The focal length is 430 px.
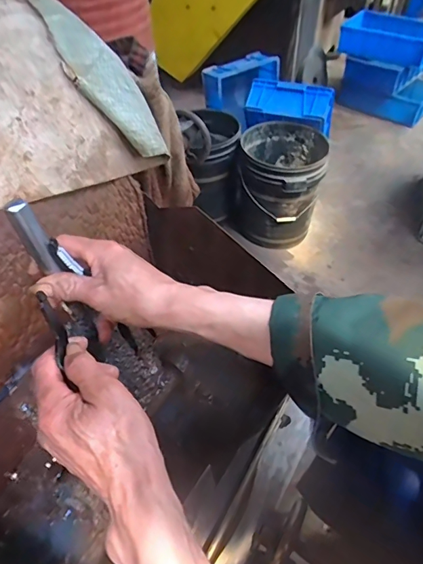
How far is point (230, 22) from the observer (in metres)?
2.514

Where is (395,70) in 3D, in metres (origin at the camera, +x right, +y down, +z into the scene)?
(0.996, -1.146, 2.316)

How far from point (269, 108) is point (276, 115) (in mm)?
40

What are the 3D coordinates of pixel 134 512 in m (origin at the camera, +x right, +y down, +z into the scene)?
(-0.049, 0.146, 0.270)

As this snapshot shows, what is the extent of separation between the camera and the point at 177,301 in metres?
0.359

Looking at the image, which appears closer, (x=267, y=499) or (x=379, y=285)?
(x=267, y=499)

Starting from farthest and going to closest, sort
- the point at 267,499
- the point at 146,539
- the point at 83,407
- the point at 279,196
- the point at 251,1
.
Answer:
1. the point at 251,1
2. the point at 279,196
3. the point at 267,499
4. the point at 83,407
5. the point at 146,539

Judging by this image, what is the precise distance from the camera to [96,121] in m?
0.512

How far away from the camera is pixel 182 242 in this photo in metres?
0.602

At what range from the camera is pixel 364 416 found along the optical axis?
31.9 centimetres

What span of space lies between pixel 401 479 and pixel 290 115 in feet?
5.555

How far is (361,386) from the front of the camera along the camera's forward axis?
0.310 m

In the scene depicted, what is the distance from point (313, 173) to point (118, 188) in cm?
126.1

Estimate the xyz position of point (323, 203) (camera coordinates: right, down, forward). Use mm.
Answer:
(570, -400, 2187)

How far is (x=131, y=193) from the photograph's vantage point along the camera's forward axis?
0.575m

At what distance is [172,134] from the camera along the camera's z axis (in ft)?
2.214

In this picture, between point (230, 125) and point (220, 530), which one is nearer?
point (220, 530)

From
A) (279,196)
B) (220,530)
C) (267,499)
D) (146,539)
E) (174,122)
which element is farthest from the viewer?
(279,196)

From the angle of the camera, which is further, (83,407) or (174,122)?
(174,122)

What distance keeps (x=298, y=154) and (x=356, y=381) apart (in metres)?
1.789

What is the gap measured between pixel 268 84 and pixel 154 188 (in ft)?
4.639

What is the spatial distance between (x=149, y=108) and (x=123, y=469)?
0.463m

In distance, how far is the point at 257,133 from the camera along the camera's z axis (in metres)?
1.808
